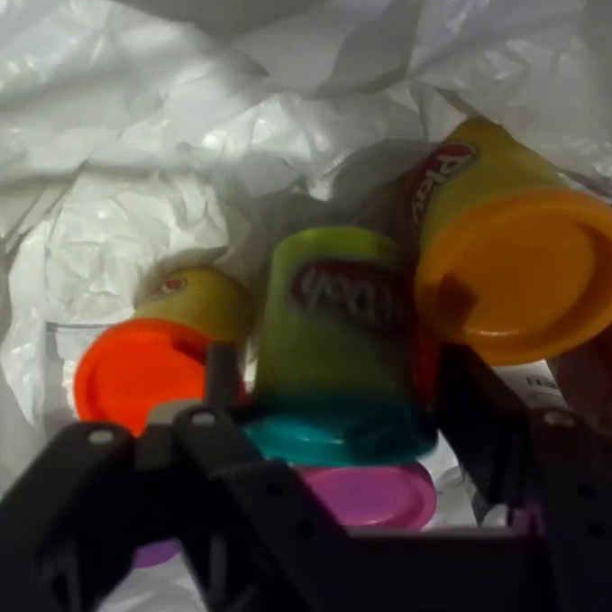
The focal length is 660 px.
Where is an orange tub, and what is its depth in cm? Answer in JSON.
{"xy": [528, 275], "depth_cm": 16.2}
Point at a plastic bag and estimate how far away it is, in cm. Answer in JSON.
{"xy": [130, 113], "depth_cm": 17.1}
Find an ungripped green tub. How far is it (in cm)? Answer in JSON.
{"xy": [335, 333], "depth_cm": 16.2}
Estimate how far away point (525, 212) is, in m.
0.15
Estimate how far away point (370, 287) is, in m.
0.17
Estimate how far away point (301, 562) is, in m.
0.08
